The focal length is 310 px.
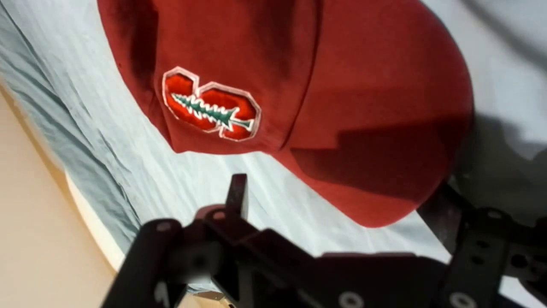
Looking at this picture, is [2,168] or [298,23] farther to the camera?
[2,168]

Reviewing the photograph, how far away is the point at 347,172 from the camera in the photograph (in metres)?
0.16

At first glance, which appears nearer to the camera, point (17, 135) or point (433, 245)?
point (433, 245)

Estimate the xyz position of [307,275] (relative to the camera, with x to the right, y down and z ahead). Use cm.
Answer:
(0.8, 3.0, 7.9)

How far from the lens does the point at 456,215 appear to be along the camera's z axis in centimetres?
12.9

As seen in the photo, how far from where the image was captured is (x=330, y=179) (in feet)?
0.56

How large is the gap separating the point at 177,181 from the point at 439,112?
1.499 feet

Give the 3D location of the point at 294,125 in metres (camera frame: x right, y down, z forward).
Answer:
(0.010, -0.015, 0.162)

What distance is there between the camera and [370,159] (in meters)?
0.15

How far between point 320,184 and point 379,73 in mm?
68

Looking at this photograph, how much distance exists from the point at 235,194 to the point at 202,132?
0.07 metres

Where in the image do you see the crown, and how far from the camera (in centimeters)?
[239, 38], 14.7 centimeters

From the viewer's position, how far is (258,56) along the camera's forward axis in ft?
0.48

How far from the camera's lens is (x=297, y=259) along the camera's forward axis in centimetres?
8.6

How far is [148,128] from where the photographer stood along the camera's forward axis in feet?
1.68

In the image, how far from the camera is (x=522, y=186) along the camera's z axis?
0.13 metres

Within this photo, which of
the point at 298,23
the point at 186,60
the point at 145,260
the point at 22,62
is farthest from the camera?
the point at 22,62

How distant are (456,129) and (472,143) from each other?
0.01 meters
